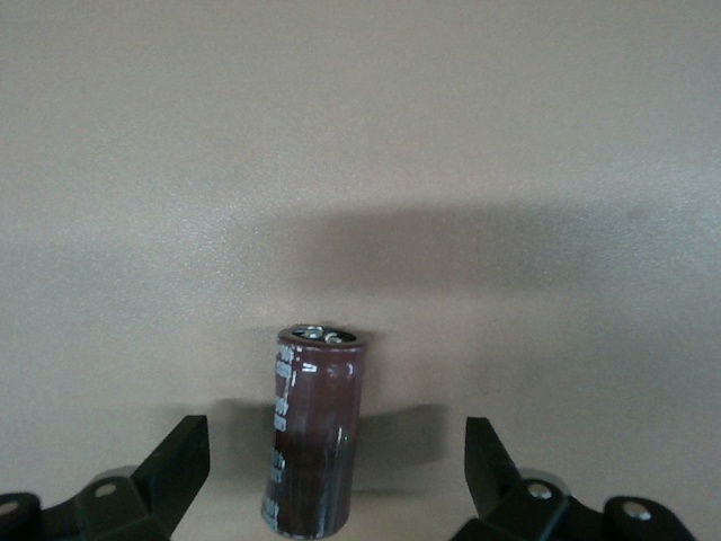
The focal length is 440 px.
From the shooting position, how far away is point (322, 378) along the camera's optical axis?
0.438 ft

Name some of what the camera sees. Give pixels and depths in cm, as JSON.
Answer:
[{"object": "upright maroon electrolytic capacitor", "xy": [312, 444], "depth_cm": 13.4}]

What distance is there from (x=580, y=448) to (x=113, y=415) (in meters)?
0.17

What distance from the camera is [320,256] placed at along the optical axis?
0.16 m

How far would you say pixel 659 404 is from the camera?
157mm

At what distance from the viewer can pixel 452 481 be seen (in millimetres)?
161

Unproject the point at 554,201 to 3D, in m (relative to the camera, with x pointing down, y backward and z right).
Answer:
(-0.026, -0.154, 0.067)

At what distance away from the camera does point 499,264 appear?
6.12 inches

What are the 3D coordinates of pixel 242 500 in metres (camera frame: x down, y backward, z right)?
(0.085, -0.163, -0.046)

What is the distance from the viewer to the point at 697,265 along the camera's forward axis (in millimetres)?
154

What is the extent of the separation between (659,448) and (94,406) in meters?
0.21

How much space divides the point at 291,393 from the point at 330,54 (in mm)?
116

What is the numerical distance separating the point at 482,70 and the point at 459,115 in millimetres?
18

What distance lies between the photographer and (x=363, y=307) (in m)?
0.16

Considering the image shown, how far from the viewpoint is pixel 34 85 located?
0.508 ft
